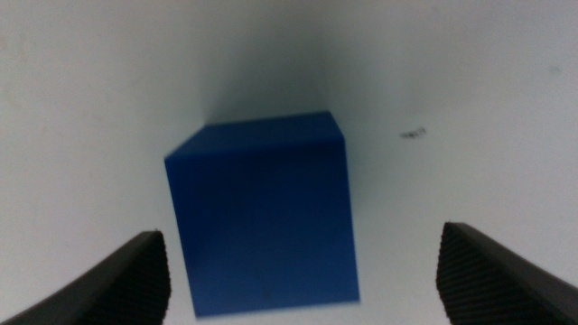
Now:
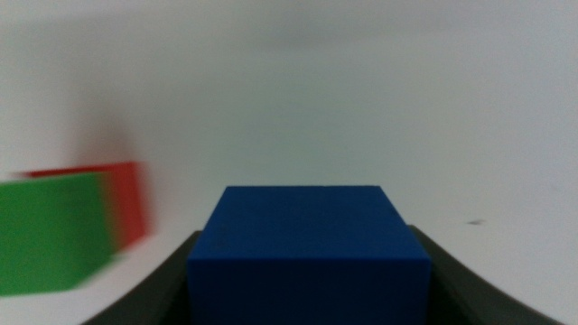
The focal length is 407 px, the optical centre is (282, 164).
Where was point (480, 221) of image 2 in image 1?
[432, 114]
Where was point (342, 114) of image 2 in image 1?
out of view
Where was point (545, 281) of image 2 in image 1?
[536, 208]
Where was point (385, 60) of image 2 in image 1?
out of view
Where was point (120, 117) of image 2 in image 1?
out of view
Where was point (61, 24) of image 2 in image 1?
out of view
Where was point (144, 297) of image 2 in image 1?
on the gripper
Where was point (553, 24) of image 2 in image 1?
out of view
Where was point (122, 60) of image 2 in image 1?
out of view
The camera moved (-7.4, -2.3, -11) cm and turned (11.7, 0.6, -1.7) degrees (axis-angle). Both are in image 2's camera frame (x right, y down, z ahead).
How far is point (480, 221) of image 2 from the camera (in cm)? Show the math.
Match in image 1: (432, 114)
Lens distortion: small
Without the rotation = (432, 114) rotated by (-11.7, -0.6, 1.7) degrees = (427, 202)
Disparity in x = 427 - 480 = -53 px
Pixels from centre = 427 - 282 = 145 px
Depth = (focal length * move right - pixels from centre * move ahead) / disparity = (407 * (-7.4) - 145 * (-11)) / (-53) = (-3011.8 - (-1595)) / (-53) = -1416.8 / (-53) = 26.7 cm
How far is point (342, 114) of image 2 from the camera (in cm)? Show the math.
Match in image 1: out of view, so can't triangulate
Depth ≈ 26.7 cm
